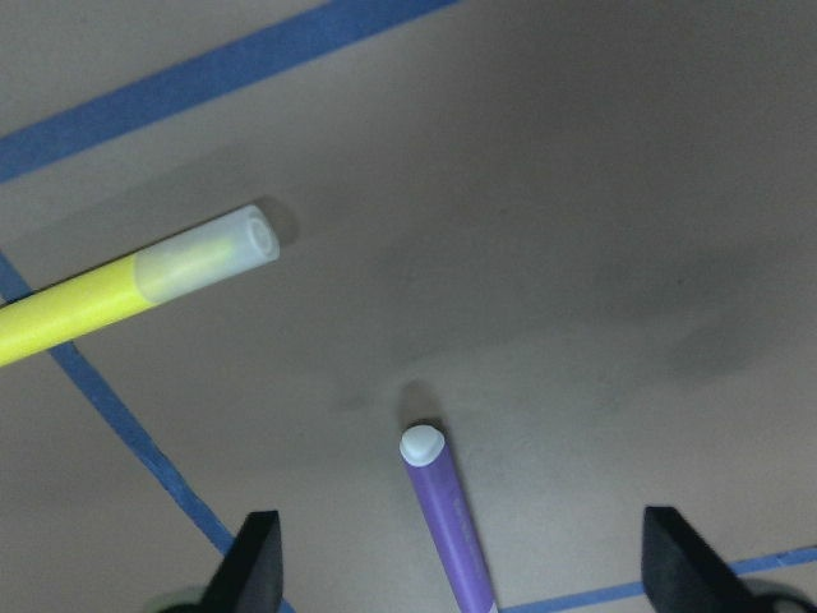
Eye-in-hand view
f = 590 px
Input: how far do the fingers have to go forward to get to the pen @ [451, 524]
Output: approximately 4.9 centimeters
